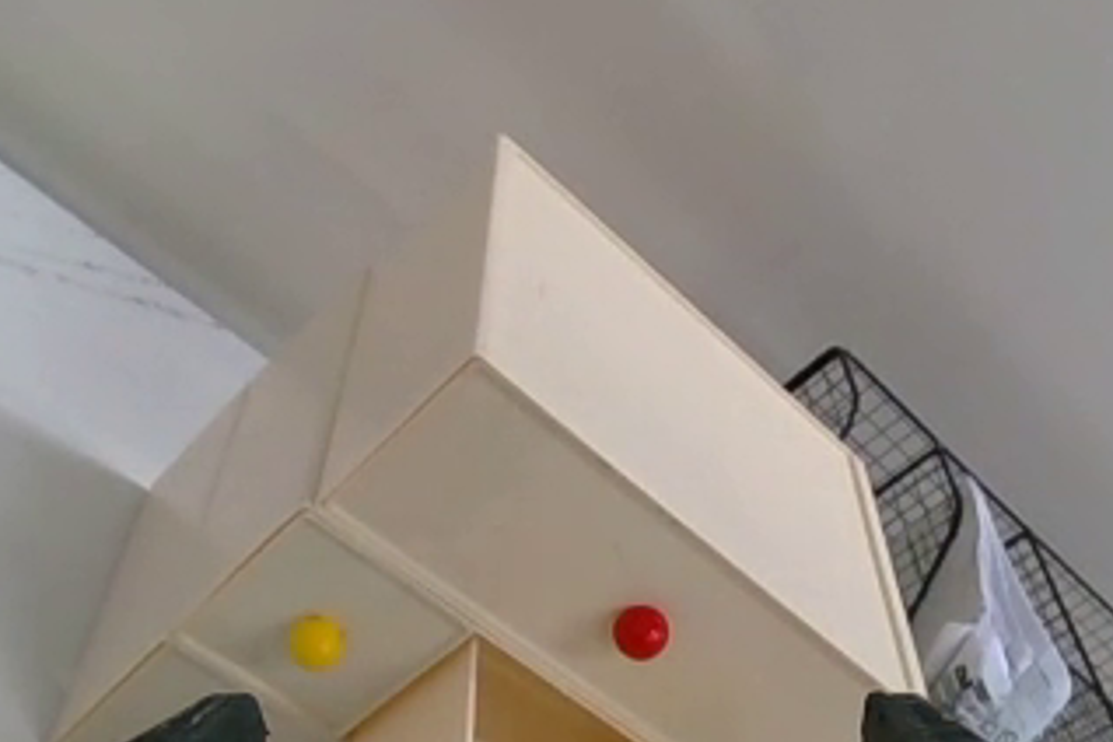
Q1. If a text caption were centered exactly between the red knob seen at [642, 624] and the yellow knob seen at [313, 638], on which side of the caption would the yellow knob seen at [313, 638] be: left or right?
A1. left

Q2. Scanning the image from left to right, is the yellow knob seen at [313, 638] passed before the red knob seen at [642, 624]?
A2. yes

